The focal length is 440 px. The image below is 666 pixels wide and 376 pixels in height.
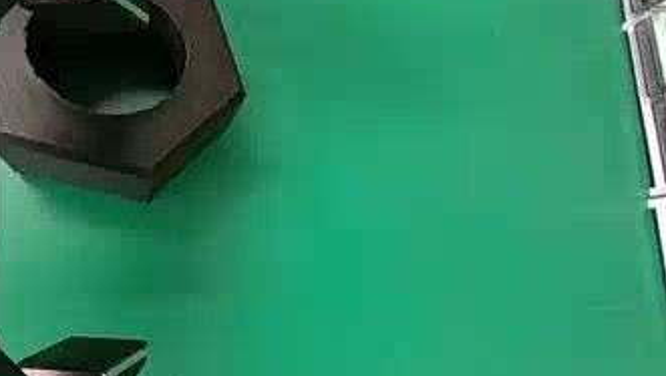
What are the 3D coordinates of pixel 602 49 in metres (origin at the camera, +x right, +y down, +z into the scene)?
(0.239, -0.123, 0.369)

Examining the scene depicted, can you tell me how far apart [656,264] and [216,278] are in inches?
13.63

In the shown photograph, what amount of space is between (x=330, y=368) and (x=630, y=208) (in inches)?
11.19

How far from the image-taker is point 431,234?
0.257m

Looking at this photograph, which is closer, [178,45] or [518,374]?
[178,45]

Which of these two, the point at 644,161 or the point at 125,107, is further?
the point at 644,161

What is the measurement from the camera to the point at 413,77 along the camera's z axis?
0.904ft

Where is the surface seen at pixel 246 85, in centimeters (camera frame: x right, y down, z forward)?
(-4.5, -5.4, 22.9)

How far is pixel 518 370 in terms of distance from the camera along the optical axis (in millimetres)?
263

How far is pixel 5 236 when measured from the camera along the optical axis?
17.8 centimetres

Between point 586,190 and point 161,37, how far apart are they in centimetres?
30.7

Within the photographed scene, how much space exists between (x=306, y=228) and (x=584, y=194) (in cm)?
22.7

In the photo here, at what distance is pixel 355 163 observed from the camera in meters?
0.246

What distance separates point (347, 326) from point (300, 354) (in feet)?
0.091

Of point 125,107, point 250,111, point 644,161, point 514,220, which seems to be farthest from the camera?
point 644,161

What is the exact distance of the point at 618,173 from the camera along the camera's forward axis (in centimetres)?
34.4

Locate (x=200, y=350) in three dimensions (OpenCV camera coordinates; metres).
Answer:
(-0.059, 0.072, 0.195)

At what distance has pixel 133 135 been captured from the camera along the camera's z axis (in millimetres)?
157

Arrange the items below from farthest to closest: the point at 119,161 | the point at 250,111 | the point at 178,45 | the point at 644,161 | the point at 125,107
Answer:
the point at 644,161, the point at 250,111, the point at 125,107, the point at 178,45, the point at 119,161

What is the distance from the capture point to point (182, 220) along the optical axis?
20.4cm

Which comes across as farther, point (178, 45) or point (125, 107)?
point (125, 107)

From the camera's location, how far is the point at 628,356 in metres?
0.305

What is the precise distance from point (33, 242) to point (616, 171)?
391 millimetres
